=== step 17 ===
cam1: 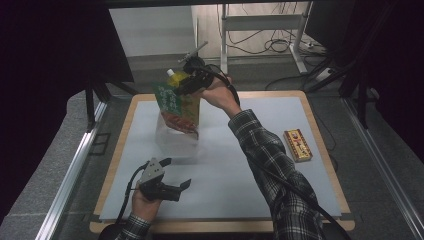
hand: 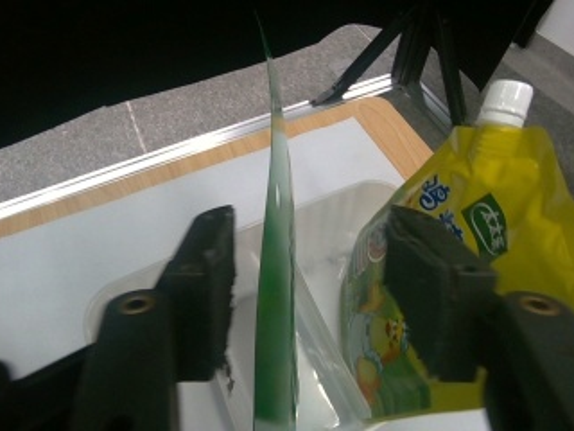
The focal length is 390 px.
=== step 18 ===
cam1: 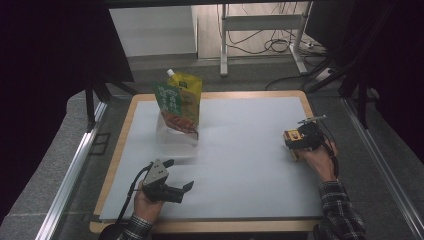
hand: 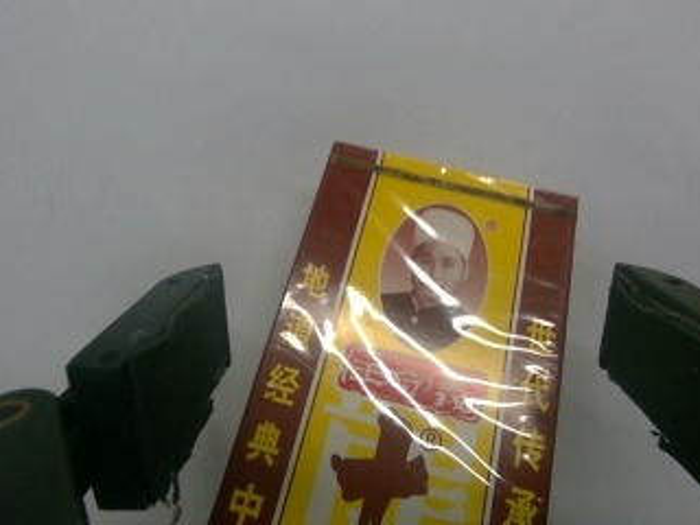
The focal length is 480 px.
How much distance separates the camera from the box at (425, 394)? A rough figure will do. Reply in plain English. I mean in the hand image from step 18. I'd estimate 4 inches.
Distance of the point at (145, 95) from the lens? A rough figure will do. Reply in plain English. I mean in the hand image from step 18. Looks like 6 inches.
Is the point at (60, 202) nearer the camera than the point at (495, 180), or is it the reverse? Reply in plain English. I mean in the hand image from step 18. The closer one is the point at (495, 180).
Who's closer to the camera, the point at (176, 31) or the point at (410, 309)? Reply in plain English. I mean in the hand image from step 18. Pretty sure it's the point at (410, 309).
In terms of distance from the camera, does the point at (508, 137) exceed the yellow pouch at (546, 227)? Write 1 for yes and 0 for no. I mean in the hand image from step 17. 1
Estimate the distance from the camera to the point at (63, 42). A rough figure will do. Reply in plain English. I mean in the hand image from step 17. The point at (63, 42) sits about 39 inches away.
